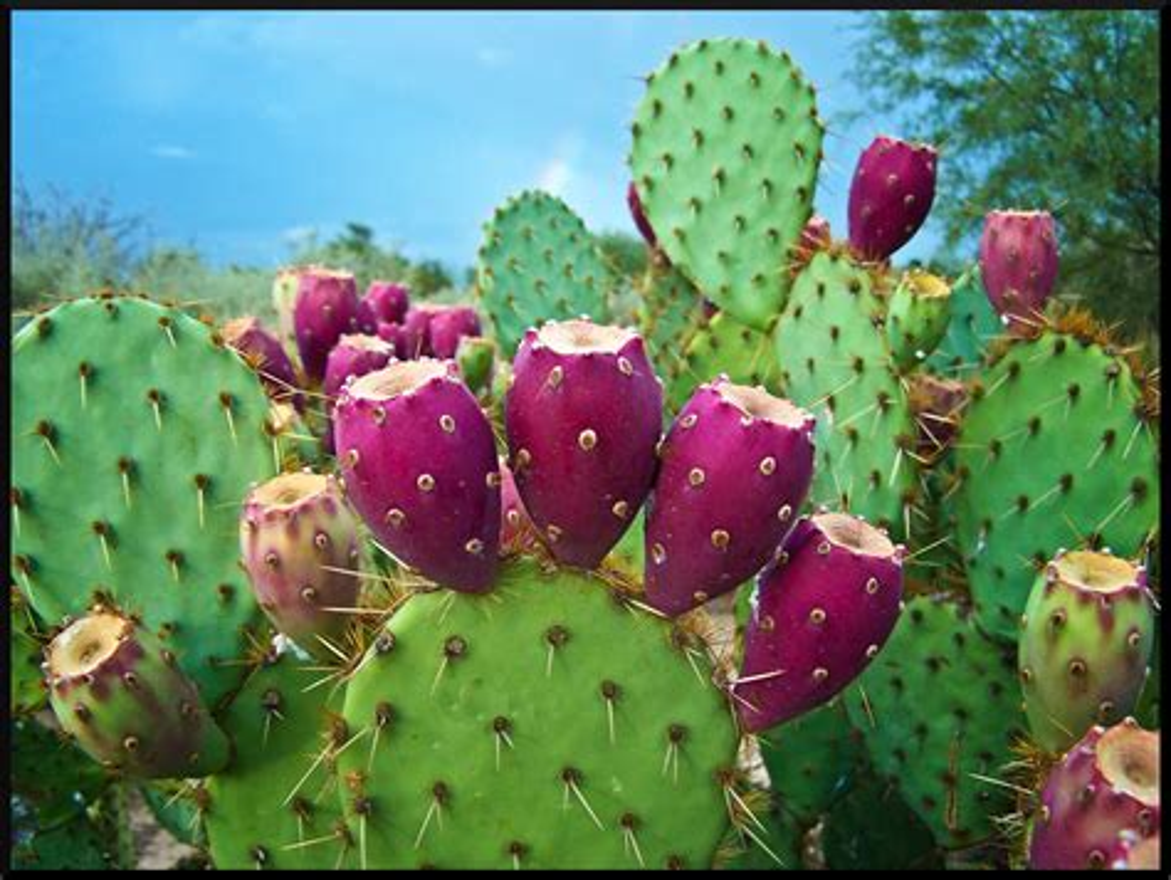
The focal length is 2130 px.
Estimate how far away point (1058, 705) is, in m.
0.727
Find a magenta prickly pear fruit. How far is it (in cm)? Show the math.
Location: (584, 433)
Opposite edges: (581, 567), (584, 320)
Apparent size = √((584 − 581)² + (567 − 320)²) = 247 px
Real size ≈ 7.3 cm
Distance from the camera = focal length × real size / apparent size = 2130 × 7.3 / 247 = 63.0 cm
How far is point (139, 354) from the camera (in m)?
0.792
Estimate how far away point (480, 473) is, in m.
0.633
